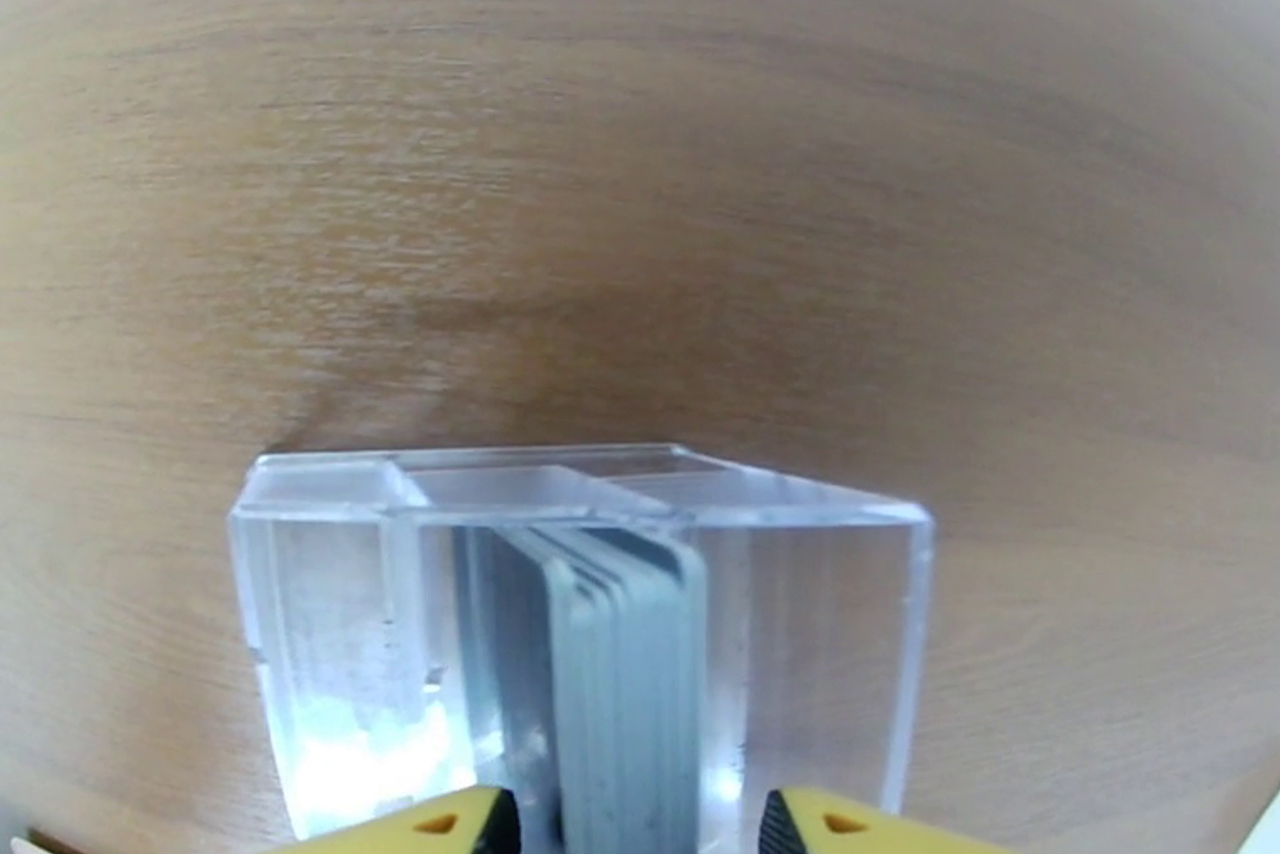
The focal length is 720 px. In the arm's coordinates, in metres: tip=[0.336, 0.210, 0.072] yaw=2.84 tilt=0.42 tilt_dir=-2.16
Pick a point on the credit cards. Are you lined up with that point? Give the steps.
Credit cards: at (626, 675)
Spot straight below the gripper: (679, 798)
Offset right in the image ≈ -0.008 m
Offset up in the image ≈ 0.025 m
Image right, in the arm's axes = (cos(yaw), sin(yaw)) = (cos(2.84), sin(2.84)) = (-0.955, 0.297)
Image up, in the arm's axes = (-sin(yaw), cos(yaw)) = (-0.297, -0.955)
Move = offset right * image right + offset up * image up = -0.008 * (-0.955, 0.297) + 0.025 * (-0.297, -0.955) = (0.000, -0.026) m
Goal = tip + move = (0.336, 0.210) + (0.000, -0.026) = (0.336, 0.184) m
Length of the move = sqrt(0.000^2 + (-0.026)^2) = 0.026 m
Lined up (within 0.02 m)? 0.026 >= 0.02, so no
